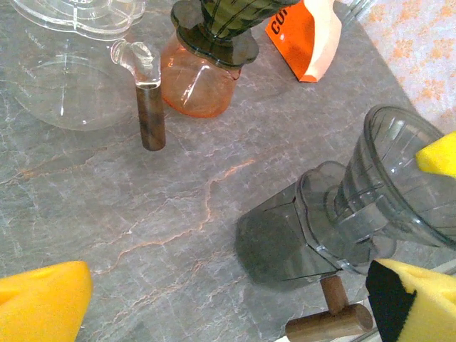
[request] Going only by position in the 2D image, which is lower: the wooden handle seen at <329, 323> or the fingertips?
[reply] The wooden handle seen at <329, 323>.
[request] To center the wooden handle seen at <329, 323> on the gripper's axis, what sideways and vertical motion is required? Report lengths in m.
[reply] Right: 0.079 m / down: 0.127 m.
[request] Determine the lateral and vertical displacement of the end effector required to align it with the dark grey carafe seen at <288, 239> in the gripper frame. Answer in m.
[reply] Right: 0.047 m / down: 0.069 m.
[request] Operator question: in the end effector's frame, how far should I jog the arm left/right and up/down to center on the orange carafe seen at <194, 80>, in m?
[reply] Left: 0.039 m / up: 0.028 m.
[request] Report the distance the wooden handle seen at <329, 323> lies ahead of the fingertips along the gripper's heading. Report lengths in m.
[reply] 0.074 m.
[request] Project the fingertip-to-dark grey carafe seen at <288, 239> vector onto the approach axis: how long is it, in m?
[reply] 0.104 m.
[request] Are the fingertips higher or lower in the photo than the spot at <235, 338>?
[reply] Higher.
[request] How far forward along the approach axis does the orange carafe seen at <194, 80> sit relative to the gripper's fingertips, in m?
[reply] 0.252 m.
